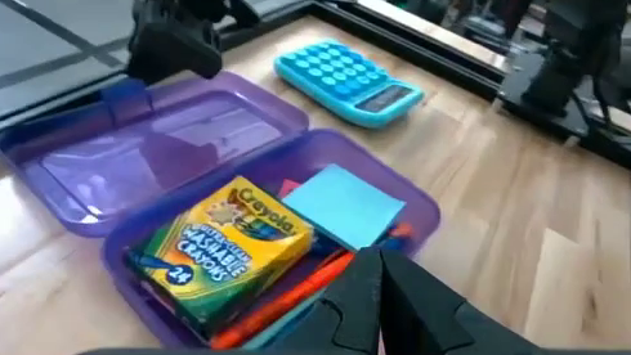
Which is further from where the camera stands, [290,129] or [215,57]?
[290,129]

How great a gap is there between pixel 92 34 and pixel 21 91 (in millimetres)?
546

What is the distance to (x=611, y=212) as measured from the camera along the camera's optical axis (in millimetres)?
443

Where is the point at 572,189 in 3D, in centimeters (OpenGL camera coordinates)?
(29.9, -1.4, -46.1)

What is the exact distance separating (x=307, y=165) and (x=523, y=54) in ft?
1.52

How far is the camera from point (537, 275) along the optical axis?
35.2cm

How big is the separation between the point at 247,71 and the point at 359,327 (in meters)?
0.47

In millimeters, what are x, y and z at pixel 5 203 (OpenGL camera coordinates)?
(-215, -19, -306)

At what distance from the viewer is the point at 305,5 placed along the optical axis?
0.64 m

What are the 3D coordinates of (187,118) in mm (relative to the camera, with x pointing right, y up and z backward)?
(-121, 55, -410)

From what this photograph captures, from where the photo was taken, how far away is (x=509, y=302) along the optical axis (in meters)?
0.32

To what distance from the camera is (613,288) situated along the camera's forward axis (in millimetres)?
358

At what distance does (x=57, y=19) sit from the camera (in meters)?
2.18

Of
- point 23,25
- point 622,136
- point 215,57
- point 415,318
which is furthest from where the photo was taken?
point 23,25

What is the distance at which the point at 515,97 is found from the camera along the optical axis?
549 millimetres

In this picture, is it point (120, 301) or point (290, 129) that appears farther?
point (290, 129)

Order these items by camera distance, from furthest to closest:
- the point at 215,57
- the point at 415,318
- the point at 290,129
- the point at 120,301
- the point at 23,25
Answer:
the point at 23,25 > the point at 290,129 > the point at 215,57 > the point at 120,301 > the point at 415,318

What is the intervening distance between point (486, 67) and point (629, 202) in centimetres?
27.1

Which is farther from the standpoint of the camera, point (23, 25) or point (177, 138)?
point (23, 25)

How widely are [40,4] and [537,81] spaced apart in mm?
2518

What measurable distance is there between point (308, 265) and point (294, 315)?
43 mm

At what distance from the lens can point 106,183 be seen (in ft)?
1.10

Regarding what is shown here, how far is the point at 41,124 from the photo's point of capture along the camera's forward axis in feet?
1.17
